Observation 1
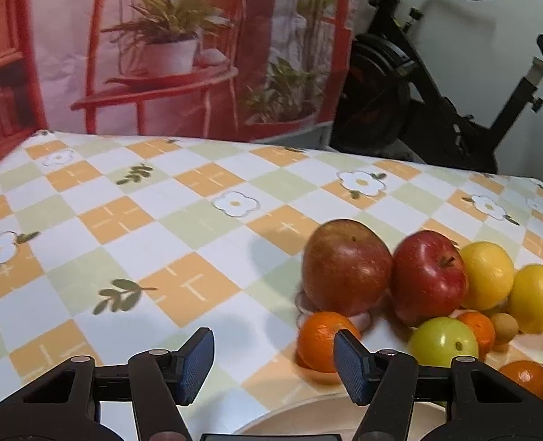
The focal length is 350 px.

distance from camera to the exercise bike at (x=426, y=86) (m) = 1.11
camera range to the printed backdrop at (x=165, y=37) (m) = 0.69
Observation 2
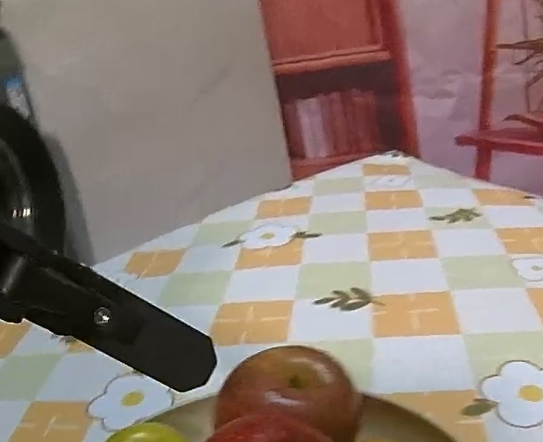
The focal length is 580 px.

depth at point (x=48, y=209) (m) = 1.25
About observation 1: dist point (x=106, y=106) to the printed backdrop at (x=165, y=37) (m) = 0.20
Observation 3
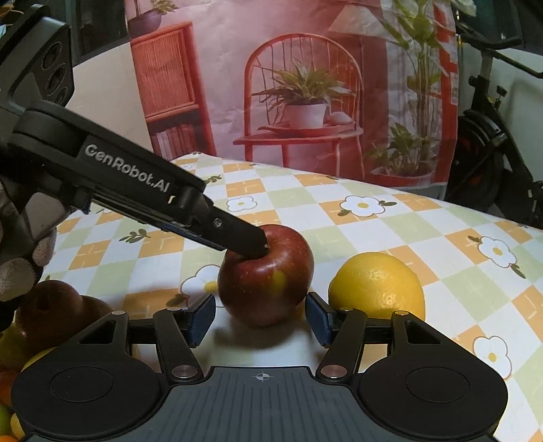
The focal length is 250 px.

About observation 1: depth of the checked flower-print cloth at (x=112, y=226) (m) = 0.29
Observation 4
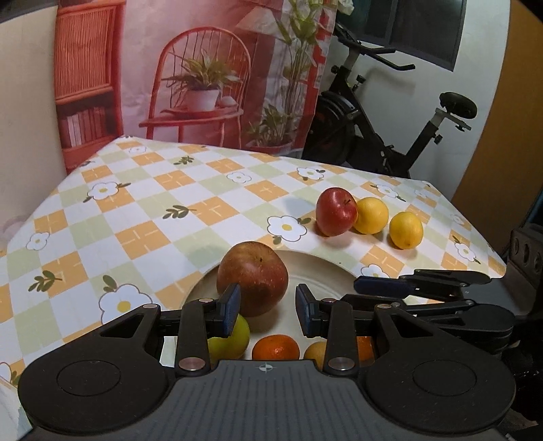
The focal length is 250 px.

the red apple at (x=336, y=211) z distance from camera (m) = 0.31
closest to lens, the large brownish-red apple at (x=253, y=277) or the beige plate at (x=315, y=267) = large brownish-red apple
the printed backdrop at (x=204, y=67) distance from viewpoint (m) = 0.74
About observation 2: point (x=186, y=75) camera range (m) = 1.22
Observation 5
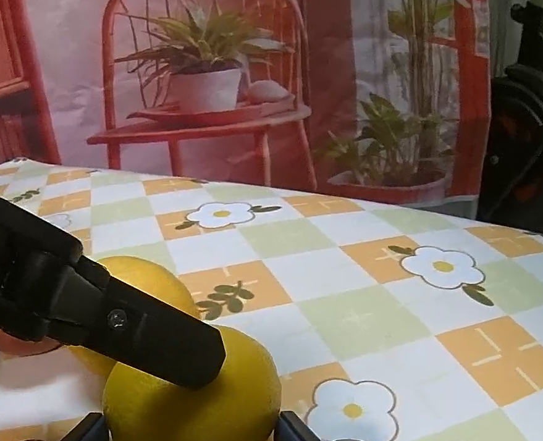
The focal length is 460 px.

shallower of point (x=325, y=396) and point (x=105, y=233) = point (x=325, y=396)
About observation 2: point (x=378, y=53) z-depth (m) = 0.85
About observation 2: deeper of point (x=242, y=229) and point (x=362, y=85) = point (x=362, y=85)
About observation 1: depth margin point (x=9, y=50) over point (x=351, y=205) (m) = 0.10
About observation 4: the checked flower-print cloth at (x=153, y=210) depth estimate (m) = 0.33
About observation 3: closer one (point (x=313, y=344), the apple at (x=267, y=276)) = apple at (x=267, y=276)
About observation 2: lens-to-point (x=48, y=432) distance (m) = 0.31
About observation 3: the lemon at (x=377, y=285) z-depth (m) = 0.12
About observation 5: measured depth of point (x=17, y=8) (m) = 0.70
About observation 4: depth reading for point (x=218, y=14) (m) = 0.63
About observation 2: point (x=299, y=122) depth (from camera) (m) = 0.91
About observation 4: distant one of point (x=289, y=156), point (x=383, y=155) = point (x=289, y=156)
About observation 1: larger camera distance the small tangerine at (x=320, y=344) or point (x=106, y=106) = point (x=106, y=106)
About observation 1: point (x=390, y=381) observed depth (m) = 0.08
